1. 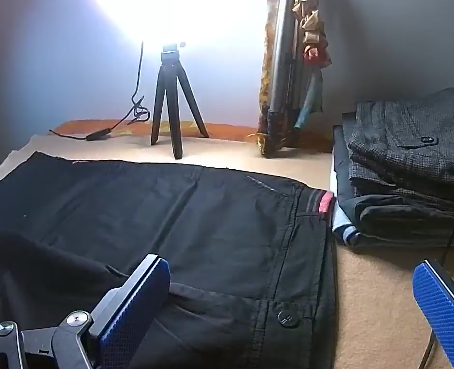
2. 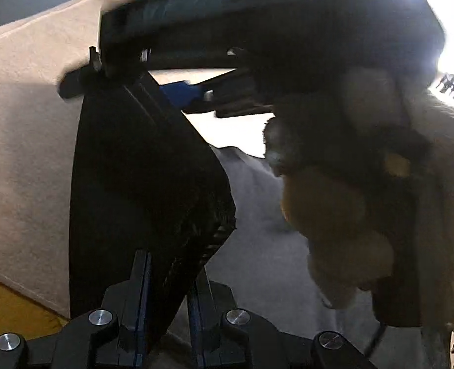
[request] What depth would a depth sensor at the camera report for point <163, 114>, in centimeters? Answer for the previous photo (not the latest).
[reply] 59.8 cm
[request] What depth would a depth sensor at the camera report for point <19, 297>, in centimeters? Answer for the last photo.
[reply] 11.0 cm
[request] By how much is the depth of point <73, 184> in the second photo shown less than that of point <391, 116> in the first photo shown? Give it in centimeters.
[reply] 25.2 cm
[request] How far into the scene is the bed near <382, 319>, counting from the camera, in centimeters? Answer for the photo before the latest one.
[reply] 23.1 cm
